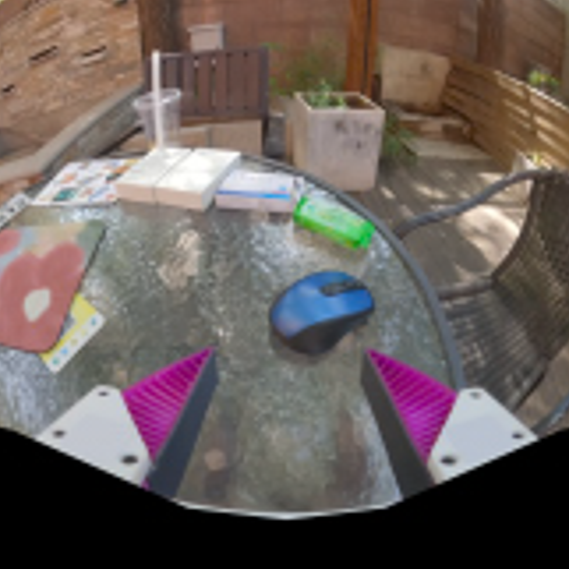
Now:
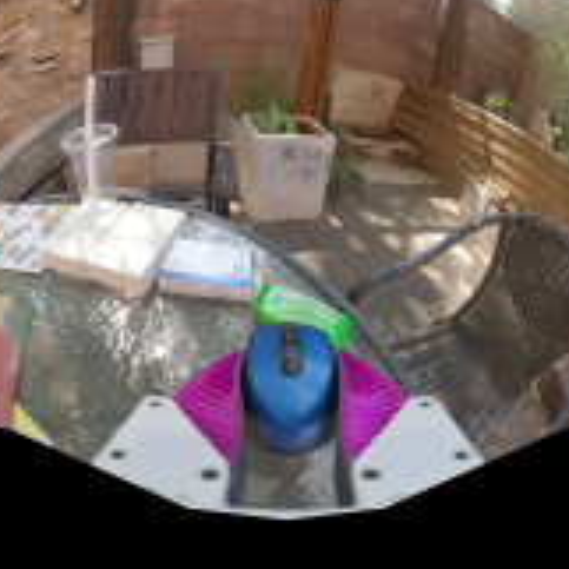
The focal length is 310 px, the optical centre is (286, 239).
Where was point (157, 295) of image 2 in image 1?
[214, 210]
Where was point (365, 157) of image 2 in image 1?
[417, 133]
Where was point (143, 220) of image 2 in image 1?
[204, 159]
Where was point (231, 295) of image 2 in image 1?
[276, 207]
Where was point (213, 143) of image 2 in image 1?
[266, 116]
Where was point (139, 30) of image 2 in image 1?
[186, 18]
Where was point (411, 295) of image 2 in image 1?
[460, 263]
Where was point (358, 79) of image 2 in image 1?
[406, 57]
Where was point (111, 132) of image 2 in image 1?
[175, 94]
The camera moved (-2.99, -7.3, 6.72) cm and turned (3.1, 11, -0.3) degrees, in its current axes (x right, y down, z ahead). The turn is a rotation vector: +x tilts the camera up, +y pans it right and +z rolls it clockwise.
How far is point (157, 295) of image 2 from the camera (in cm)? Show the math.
Same point in image 1: (214, 210)
Lens distortion: too large to triangulate
Depth: about 29.0 cm
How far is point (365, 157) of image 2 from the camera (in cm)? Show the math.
Same point in image 1: (417, 133)
Lens distortion: too large to triangulate
Depth: about 278.0 cm
